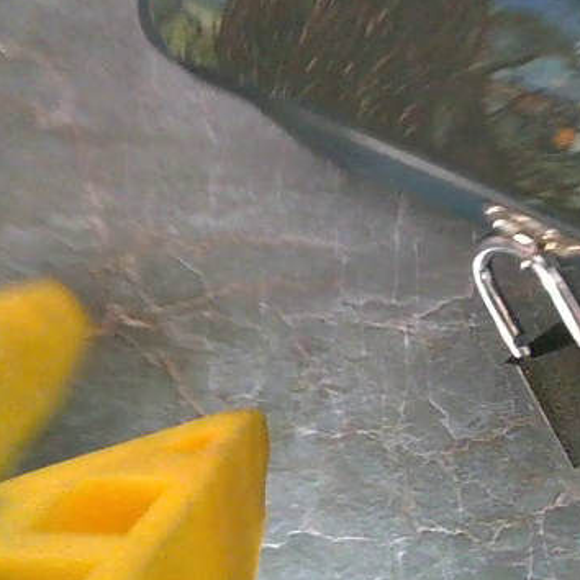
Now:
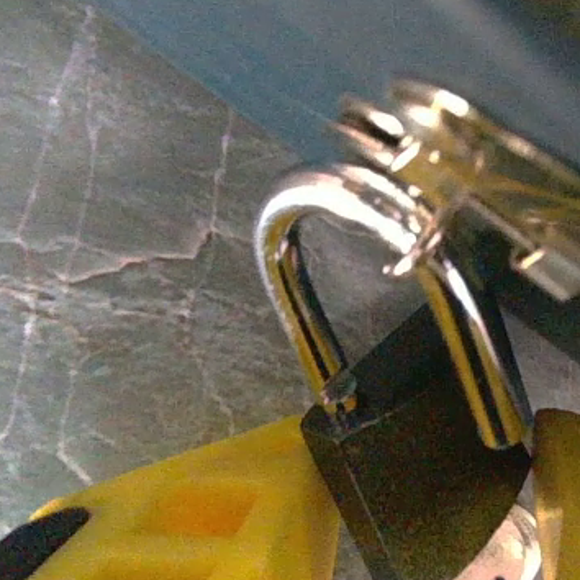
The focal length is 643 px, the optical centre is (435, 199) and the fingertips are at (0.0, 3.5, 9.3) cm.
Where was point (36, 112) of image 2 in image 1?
[390, 243]
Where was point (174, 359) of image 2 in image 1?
[472, 349]
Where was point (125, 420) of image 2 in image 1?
[456, 382]
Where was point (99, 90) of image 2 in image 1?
[413, 227]
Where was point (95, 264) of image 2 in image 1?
[428, 307]
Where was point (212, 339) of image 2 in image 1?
[488, 336]
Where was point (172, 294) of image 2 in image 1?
[464, 316]
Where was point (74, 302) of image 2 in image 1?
[422, 327]
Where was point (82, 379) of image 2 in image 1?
[433, 363]
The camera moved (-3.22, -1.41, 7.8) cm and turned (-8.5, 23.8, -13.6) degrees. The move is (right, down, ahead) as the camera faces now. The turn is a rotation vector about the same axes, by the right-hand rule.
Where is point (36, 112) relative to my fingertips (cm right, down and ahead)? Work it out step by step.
Match in image 1: (390, 243)
Lens distortion: small
Corrected for the turn = (390, 243) rotated by (8.5, -23.8, 13.6) degrees = (99, 98)
Disparity in x = 99 - 36 = 63 px
Pixels from centre = 99 - 435 = -336 px
Depth = (focal length * move right - pixels from centre * move ahead) / disparity = (643 * (-3.22) - (-336) * 7.8) / 63 = (-2070.46 - (-2620.8)) / 63 = 550.34 / 63 = 8.7 cm
Right of the camera = (x - centre x) * depth / focal length = (36 - 435) * 8.7 / 643 = -5.4 cm
Down from the camera = (y - centre y) * depth / focal length = (112 - 199) * 8.7 / 643 = -1.2 cm
From the fingertips = (right, down, depth) - fingertips = (-5.4, -1.2, 8.7) - (0.0, 3.5, 9.3) = (-5.4, -4.7, -0.6) cm
Between the fingers? no
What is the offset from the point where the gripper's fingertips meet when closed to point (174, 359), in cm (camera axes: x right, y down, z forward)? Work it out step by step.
Match in image 1: (472, 349)
Lens distortion: small
Corrected for the turn = (472, 349) rotated by (8.5, -23.8, 13.6) degrees = (171, 230)
Disparity in y = 230 - 359 = -129 px
Pixels from centre = 230 - 199 = 31 px
Depth = (focal length * move down - pixels from centre * move ahead) / disparity = (643 * (-1.41) - 31 * 7.8) / (-129) = (-906.63 - 241.8) / (-129) = -1148.43 / (-129) = 8.9 cm
Right of the camera = (x - centre x) * depth / focal length = (174 - 435) * 8.9 / 643 = -3.6 cm
Down from the camera = (y - centre y) * depth / focal length = (359 - 199) * 8.9 / 643 = 2.2 cm
From the fingertips = (right, down, depth) - fingertips = (-3.6, 2.2, 8.9) - (0.0, 3.5, 9.3) = (-3.6, -1.3, -0.4) cm
Between the fingers? maybe
